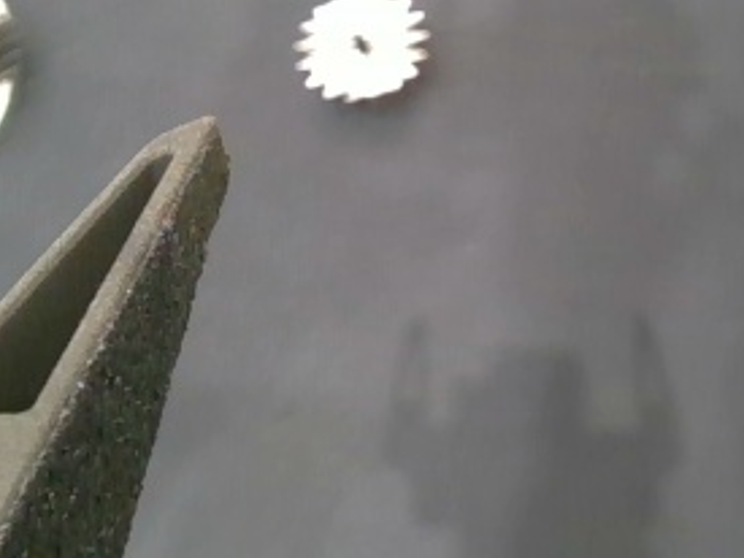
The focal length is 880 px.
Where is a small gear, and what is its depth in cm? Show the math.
Position in the image: (363, 52)
Edges: (302, 61), (425, 30)
Size in the image = sqrt((425 - 302)**2 + (61 - 30)**2) = 127 px
True size ~ 5.8 cm
Distance from the camera = focal length * true size / size in the image = 880 * 5.8 / 127 = 40.2 cm
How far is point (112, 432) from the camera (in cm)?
8.7
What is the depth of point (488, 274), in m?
0.410
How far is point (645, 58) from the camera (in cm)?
42.4
